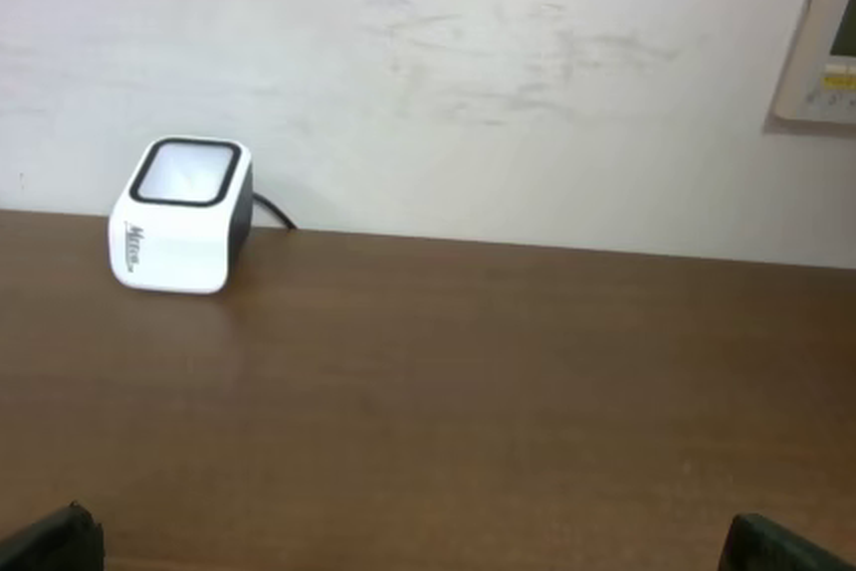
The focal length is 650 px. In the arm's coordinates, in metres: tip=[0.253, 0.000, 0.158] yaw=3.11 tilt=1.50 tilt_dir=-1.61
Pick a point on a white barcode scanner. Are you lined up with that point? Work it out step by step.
White barcode scanner: pixel (186, 201)
Spot straight below the gripper: below the image
Gap right in the image ≈ -0.163 m
Gap up in the image ≈ 0.402 m
Image right, in the arm's axes = (cos(yaw), sin(yaw)) = (cos(3.11), sin(3.11)) = (-1.000, 0.032)
Image up, in the arm's axes = (-sin(yaw), cos(yaw)) = (-0.032, -1.000)
Move = gap right × image right + gap up × image up = -0.163 × (-1.000, 0.032) + 0.402 × (-0.032, -1.000) = (0.150, -0.407) m
Target = tip + move = (0.253, 0.000) + (0.150, -0.407) = (0.403, -0.407) m
Length of the move = √(0.150² + (-0.407)²) = 0.434 m
Lined up (within 0.02 m)? 0.434 ≥ 0.02, so no
